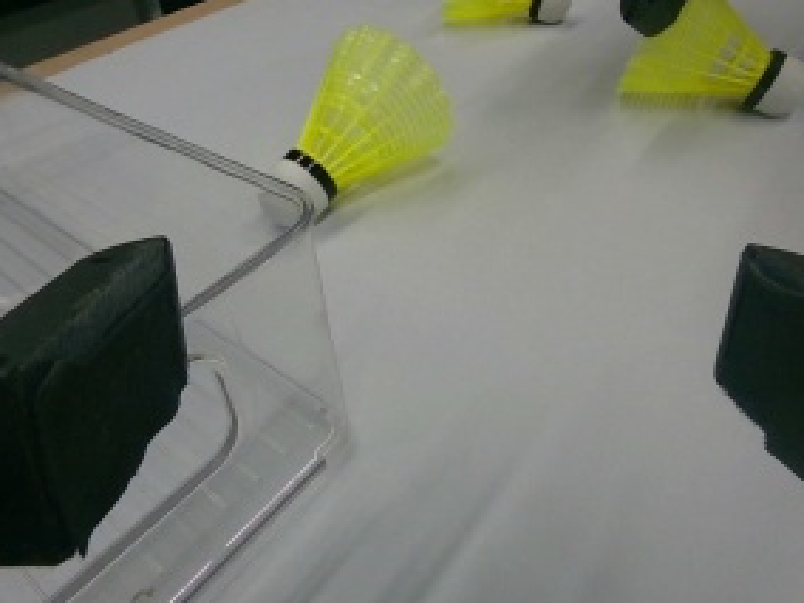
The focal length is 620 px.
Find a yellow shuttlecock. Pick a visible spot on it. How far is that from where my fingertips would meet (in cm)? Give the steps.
Where the fingertips would meet: pixel (462, 305), depth ≈ 11.2 cm
Yellow shuttlecock: pixel (380, 117), depth ≈ 25.3 cm
Ahead = object depth − fingertip depth = 25.3 − 11.2 = 14.1 cm
Right of the fingertips ≈ -2.1 cm
Down from the fingertips ≈ -7.5 cm
Straight-line distance = √(ahead² + right² + down²) = √(14.1² + (-2.1)² + (-7.5)²) = 16.1 cm
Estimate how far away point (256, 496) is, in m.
0.16
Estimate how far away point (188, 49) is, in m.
0.43
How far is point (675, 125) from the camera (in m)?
0.30
